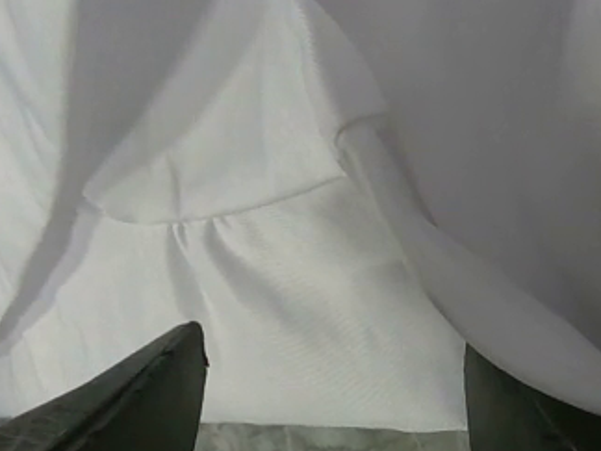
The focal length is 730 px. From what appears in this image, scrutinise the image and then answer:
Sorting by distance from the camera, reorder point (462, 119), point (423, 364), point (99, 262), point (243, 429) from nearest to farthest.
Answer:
point (462, 119) < point (423, 364) < point (243, 429) < point (99, 262)

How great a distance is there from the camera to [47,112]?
23.8 centimetres

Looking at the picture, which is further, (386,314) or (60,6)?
(60,6)

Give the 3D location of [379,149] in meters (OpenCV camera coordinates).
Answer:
(0.016, -0.015, 0.147)

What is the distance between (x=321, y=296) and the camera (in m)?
0.185

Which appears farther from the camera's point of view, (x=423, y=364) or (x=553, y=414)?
(x=423, y=364)

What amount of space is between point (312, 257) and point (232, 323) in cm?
3.8

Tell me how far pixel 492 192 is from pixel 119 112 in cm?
12.7

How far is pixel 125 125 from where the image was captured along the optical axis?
223mm

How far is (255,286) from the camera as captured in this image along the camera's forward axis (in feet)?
0.658

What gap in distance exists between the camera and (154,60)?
203mm

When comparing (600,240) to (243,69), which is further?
(243,69)

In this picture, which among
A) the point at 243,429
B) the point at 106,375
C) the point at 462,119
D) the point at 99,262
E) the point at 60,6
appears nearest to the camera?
the point at 106,375

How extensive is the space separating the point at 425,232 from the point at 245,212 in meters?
0.070

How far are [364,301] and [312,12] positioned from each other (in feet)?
0.223

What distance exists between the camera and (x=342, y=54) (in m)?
0.150

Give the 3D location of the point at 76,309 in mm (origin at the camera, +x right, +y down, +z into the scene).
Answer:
(-90, 34, 301)

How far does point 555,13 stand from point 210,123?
10.4 centimetres

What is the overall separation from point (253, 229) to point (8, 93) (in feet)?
0.374

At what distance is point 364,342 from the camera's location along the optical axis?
0.177m

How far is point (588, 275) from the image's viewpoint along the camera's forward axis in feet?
0.405

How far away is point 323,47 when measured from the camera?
5.95 inches

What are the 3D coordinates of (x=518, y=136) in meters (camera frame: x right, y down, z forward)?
(0.039, -0.016, 0.129)
